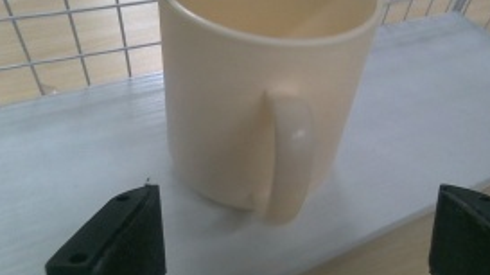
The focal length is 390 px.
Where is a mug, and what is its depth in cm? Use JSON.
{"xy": [268, 78], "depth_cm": 12.7}
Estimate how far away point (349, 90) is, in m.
0.150
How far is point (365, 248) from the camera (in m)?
0.202
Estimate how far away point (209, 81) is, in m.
0.134
